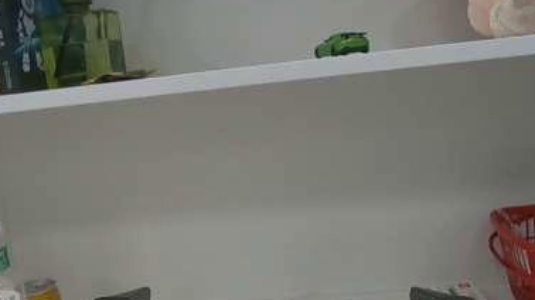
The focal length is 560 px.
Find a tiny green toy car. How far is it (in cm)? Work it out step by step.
Pixel: (343, 43)
Endpoints: (319, 46), (369, 42)
Span in the image = √((369 − 319)² + (46 − 42)²) = 50 px
Physical span ≈ 5.5 cm
Depth = focal length × physical span ÷ span in the image = 560 × 5.5 ÷ 50 = 61.6 cm
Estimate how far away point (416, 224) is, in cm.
80.2
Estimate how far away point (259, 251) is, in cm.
83.2
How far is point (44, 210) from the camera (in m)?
0.85
